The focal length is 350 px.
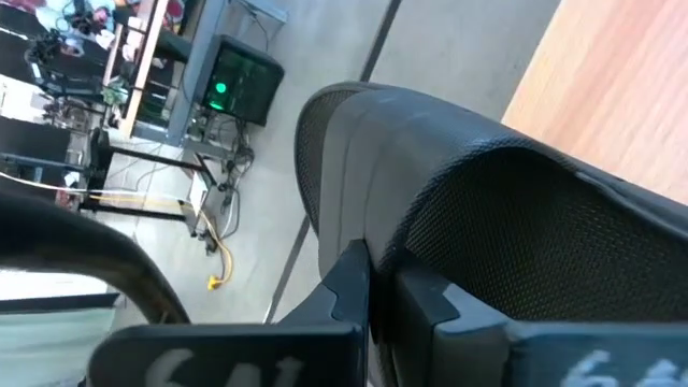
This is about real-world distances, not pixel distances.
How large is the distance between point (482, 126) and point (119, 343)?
86mm

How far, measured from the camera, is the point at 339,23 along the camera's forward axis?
210.6cm

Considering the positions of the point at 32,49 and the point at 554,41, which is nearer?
the point at 554,41

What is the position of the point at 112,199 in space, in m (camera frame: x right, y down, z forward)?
(-1.803, 0.015, 2.662)

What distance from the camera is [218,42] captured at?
224.2 cm

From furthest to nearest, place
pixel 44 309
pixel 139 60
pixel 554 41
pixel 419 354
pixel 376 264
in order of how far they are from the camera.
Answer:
pixel 44 309 → pixel 139 60 → pixel 554 41 → pixel 376 264 → pixel 419 354

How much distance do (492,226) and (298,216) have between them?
6.568 feet

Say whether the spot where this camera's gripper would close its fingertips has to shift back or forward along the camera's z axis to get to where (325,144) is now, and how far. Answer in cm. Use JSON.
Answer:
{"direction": "forward", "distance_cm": 2.8}

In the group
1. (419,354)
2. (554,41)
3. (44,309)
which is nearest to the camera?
(419,354)

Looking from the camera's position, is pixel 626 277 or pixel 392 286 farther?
pixel 626 277

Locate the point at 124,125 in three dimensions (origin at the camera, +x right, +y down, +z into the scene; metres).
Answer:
(-1.493, -0.486, 2.322)

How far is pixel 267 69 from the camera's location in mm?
2428

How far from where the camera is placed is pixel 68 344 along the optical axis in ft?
14.194

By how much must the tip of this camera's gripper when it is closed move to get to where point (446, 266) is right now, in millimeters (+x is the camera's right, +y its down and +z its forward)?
(28, 7, 24)

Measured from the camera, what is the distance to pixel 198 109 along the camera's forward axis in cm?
254.2

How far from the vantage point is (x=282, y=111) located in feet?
7.997

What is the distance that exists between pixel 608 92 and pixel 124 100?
276.8 centimetres

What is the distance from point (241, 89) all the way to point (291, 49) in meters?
0.460

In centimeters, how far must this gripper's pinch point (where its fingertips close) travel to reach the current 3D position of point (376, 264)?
2.1

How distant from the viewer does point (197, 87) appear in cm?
232.8

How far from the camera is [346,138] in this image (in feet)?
0.394

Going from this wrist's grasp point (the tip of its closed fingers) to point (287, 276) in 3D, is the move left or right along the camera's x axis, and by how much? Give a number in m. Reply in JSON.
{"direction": "left", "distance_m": 0.363}

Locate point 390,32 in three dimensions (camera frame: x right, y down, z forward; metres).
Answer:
(0.229, -0.849, 1.789)

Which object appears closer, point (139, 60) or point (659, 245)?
point (659, 245)

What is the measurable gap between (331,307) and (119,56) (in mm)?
2887

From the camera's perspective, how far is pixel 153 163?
2.940 meters

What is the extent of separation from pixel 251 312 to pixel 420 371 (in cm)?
245.9
